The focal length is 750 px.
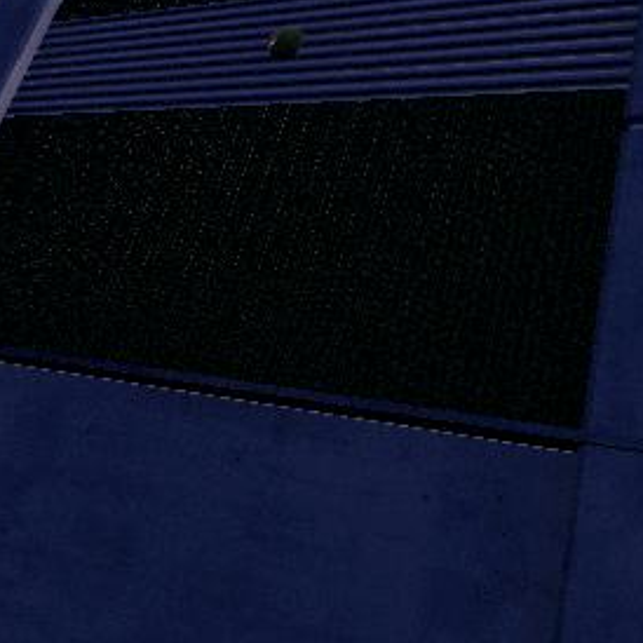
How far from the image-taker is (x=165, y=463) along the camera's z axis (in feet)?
19.8

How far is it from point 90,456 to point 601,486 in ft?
13.3

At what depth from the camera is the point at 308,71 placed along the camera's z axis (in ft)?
24.2

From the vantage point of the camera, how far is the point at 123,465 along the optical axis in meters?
6.18

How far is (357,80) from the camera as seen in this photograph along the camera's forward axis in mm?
7086

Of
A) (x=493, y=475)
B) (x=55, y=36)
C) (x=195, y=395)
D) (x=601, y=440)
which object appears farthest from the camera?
(x=55, y=36)

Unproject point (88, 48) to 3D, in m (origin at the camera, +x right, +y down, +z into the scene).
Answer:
(-2.82, -3.30, 8.96)

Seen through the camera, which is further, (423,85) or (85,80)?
(85,80)

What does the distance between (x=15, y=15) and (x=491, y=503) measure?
27.8 feet

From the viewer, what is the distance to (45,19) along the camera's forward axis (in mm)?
9416

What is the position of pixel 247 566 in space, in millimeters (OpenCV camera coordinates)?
(-535, 1756, 5421)

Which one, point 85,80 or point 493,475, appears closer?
point 493,475

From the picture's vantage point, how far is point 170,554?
18.6 feet

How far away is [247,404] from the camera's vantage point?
600cm

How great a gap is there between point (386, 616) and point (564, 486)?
1427 millimetres

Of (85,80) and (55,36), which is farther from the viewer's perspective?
(55,36)

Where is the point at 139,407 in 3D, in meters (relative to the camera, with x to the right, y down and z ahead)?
(-1.55, 0.72, 6.38)

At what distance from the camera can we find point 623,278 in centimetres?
510

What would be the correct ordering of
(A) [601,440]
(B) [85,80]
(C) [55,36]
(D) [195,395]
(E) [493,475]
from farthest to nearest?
1. (C) [55,36]
2. (B) [85,80]
3. (D) [195,395]
4. (E) [493,475]
5. (A) [601,440]

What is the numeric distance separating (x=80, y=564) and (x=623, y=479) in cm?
407

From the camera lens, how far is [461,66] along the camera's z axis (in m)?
6.70

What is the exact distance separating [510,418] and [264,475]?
187 cm

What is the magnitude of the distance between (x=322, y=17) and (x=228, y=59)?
3.56 feet
